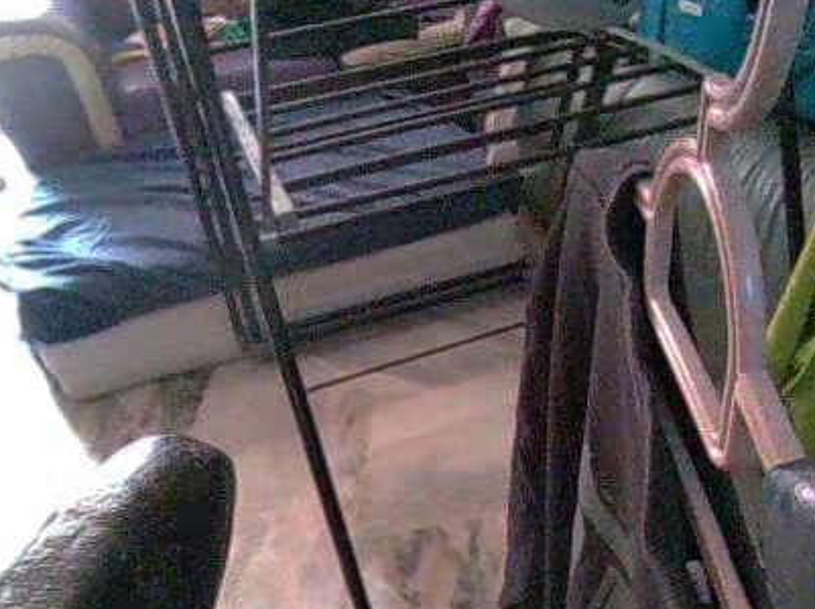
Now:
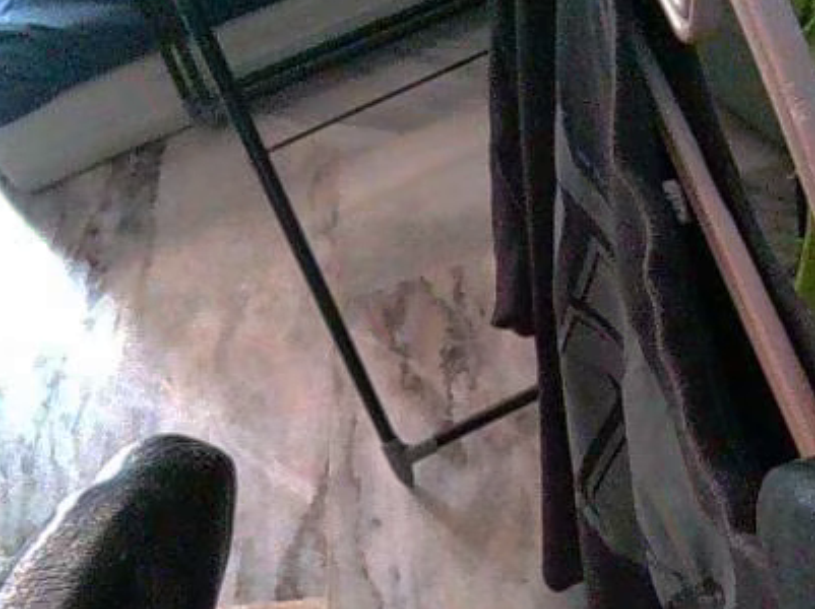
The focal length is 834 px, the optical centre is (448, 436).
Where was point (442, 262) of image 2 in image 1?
[459, 514]
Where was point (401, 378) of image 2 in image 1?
out of view
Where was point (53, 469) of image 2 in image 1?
out of view
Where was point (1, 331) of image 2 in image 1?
[20, 531]
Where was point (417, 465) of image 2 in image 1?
out of view
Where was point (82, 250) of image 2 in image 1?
hidden
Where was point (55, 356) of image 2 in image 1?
hidden
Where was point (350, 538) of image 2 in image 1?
out of view
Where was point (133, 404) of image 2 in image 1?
out of view
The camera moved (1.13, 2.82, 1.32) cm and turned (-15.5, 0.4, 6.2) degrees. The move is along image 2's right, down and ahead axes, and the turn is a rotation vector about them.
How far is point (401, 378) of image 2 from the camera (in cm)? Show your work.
In image 1: out of view, so can't triangulate
Depth ≈ 101.3 cm
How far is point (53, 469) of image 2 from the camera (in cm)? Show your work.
In image 1: out of view, so can't triangulate
Depth ≈ 102.0 cm
